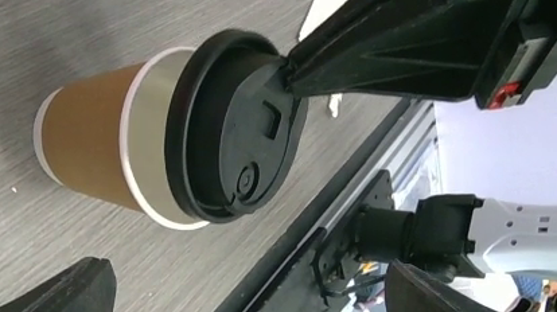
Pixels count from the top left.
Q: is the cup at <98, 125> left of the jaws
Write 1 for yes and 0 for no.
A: 1
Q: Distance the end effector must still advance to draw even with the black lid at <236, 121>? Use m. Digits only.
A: 0.079
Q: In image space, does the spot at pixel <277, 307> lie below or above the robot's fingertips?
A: below
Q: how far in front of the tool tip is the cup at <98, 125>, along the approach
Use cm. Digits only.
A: 9.8
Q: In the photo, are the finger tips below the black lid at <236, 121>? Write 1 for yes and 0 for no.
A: 1
